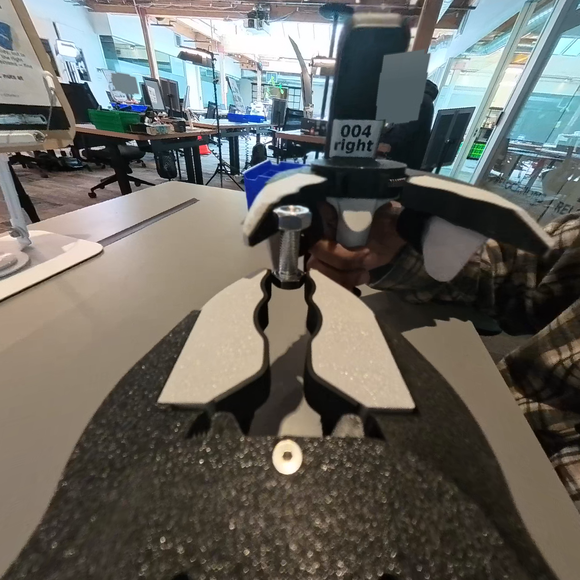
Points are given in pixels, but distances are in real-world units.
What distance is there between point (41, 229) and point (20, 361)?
1.110 feet

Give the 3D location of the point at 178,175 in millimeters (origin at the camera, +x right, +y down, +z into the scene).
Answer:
(-1658, -1694, 3615)

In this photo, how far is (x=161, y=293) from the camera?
324 mm

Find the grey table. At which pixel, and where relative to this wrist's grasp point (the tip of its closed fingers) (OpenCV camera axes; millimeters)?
(125, 298), offset (-208, 20, 165)

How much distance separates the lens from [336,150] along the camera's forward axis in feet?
0.68

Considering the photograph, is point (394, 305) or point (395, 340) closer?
point (395, 340)

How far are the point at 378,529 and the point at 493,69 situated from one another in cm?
599.8

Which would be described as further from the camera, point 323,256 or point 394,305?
point 394,305

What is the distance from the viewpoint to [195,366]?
72 mm

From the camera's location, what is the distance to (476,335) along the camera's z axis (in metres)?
0.31

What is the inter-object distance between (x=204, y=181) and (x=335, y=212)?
13.266 ft

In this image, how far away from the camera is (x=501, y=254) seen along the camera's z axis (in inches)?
11.87

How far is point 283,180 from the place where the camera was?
0.15 m

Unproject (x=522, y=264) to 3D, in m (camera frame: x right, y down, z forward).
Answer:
(0.283, -0.031, 0.296)

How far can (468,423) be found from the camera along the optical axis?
2.37 inches

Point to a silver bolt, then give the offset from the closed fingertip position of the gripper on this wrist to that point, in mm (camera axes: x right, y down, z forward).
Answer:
[289,247], offset (1, -10, -32)

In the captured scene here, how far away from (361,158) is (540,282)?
277 millimetres

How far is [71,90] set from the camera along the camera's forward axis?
2383mm

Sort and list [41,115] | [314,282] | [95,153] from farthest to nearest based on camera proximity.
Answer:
[95,153]
[41,115]
[314,282]
